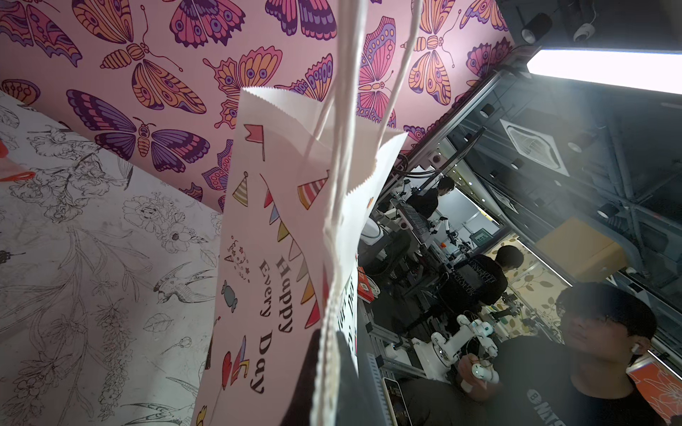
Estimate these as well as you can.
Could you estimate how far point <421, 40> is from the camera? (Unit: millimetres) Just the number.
630

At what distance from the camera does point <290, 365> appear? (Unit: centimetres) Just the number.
10.5

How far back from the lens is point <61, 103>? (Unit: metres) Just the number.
0.570

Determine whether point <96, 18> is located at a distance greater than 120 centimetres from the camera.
no

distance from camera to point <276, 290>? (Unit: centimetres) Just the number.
12.8

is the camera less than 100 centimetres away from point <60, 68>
yes

